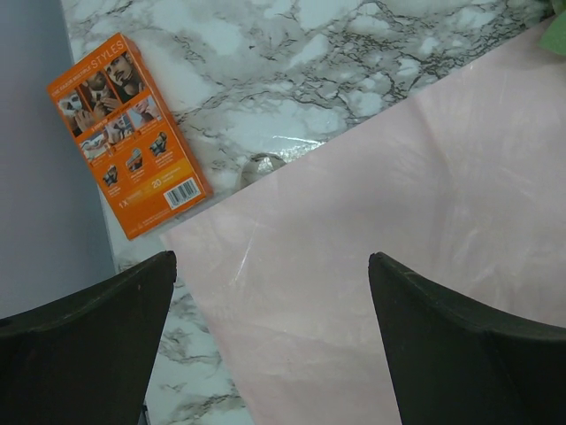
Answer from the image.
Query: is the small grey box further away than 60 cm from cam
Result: can't see any small grey box
